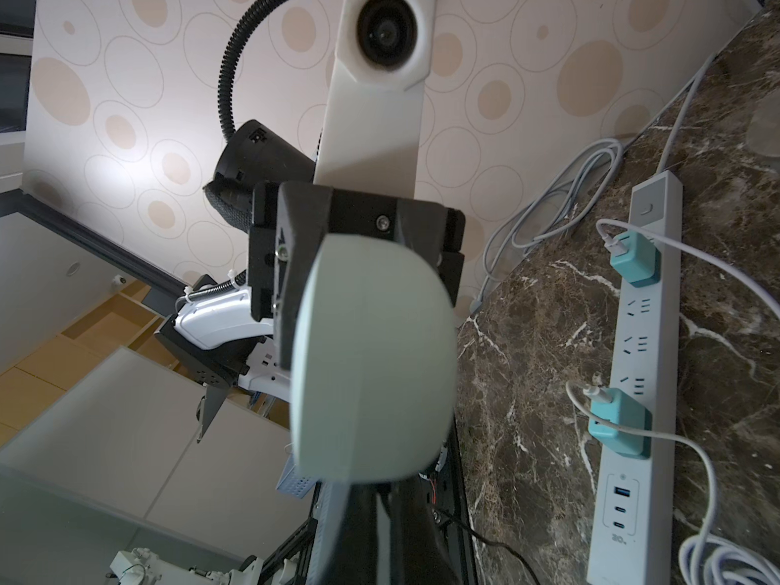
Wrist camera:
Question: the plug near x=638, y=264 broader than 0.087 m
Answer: no

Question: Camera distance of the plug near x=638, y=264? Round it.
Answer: 0.34 m

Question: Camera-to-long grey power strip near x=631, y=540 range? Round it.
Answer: 0.26 m

